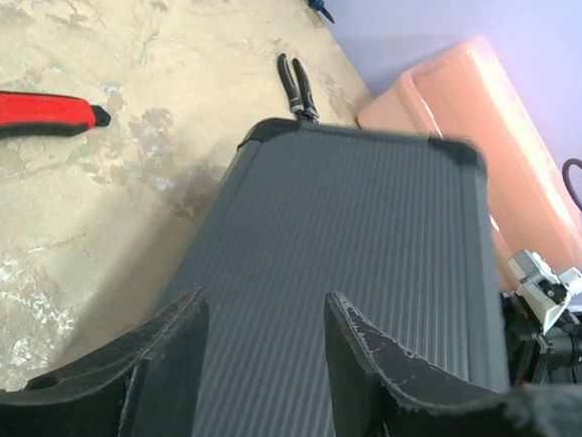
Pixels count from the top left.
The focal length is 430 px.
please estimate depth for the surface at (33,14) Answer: 37.8 centimetres
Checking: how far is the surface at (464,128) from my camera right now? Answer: 67.2 centimetres
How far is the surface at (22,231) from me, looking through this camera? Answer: 30.4 centimetres
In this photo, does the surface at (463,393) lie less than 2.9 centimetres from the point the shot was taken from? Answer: Nope
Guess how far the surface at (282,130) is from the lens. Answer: 44.0 centimetres
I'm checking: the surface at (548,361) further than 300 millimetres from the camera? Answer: Yep
